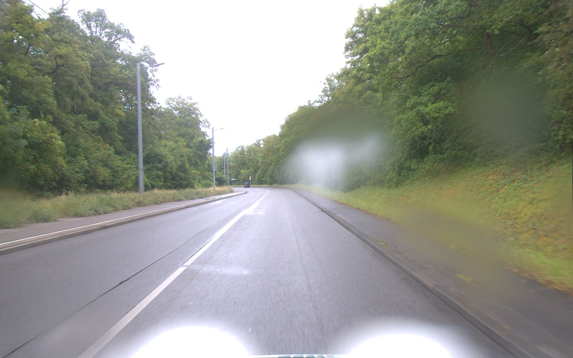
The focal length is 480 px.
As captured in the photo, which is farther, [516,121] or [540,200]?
[516,121]

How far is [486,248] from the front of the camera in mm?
8155

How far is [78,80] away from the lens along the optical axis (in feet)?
119

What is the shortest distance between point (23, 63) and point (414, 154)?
23.6 m

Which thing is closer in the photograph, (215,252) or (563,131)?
(215,252)

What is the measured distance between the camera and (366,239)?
1176 centimetres

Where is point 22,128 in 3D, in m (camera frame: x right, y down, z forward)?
(-13.14, -2.23, 23.57)

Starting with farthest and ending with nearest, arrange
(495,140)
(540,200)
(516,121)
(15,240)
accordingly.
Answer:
(495,140), (516,121), (540,200), (15,240)

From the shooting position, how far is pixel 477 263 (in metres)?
7.78

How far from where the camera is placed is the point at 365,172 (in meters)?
39.6

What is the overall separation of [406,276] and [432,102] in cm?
1631

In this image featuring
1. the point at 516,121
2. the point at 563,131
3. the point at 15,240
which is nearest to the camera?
the point at 15,240

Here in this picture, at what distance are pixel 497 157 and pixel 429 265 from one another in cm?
1468

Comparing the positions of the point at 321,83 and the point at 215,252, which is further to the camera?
the point at 321,83

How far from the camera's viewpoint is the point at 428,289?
675cm

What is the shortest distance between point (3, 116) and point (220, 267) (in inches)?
649

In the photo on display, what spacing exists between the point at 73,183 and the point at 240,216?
45.9 ft

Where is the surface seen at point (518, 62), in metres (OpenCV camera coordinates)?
(9.98, -4.74, 21.14)

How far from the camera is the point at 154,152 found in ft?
149

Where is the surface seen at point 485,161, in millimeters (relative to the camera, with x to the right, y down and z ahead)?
(8618, -615, 21392)

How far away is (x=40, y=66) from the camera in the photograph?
1215 inches

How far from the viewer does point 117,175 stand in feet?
119

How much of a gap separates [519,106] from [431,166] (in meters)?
5.42
